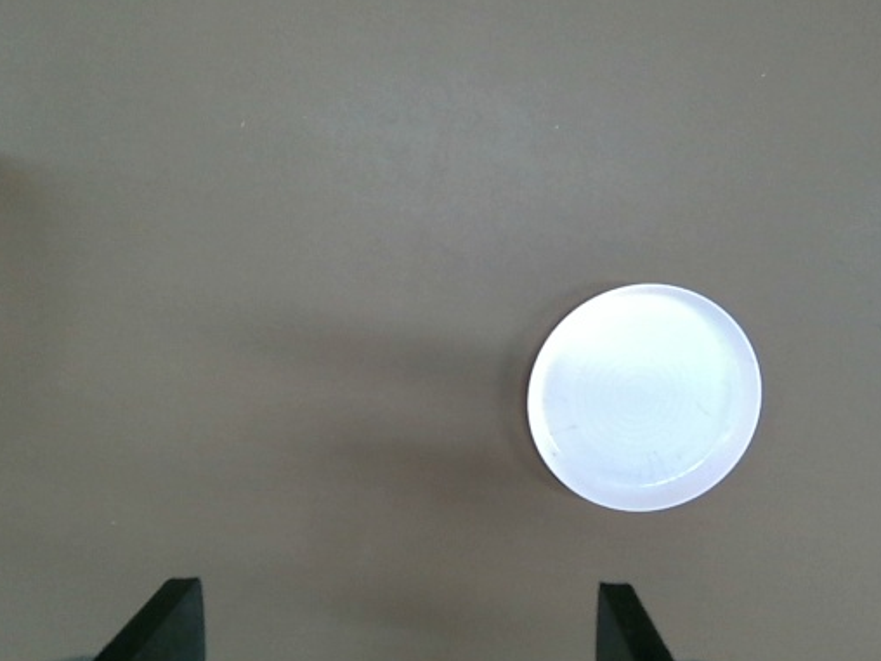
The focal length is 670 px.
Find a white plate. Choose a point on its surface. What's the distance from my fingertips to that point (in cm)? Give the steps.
Where the fingertips would meet: at (407, 599), depth ≈ 16.4 cm
White plate: at (646, 377), depth ≈ 54.2 cm
Ahead = object depth - fingertip depth = 54.2 - 16.4 = 37.8 cm
Right of the fingertips ≈ 16.8 cm
Down from the fingertips ≈ -4.2 cm
Total distance = √(ahead² + right² + down²) = √(37.8² + 16.8² + (-4.2)²) = 41.6 cm
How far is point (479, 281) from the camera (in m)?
0.535
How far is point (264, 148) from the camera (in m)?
0.519
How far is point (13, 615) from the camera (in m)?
0.587
